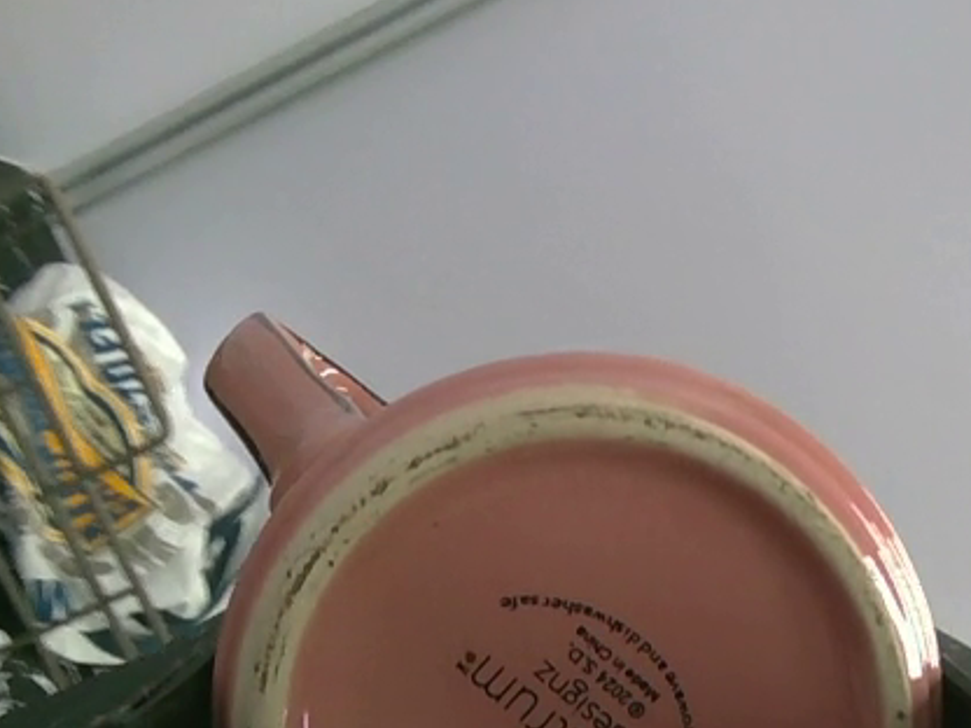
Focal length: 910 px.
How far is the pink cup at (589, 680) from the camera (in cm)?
10.0
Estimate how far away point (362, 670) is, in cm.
9.7
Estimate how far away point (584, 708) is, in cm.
9.9
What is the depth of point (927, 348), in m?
0.76
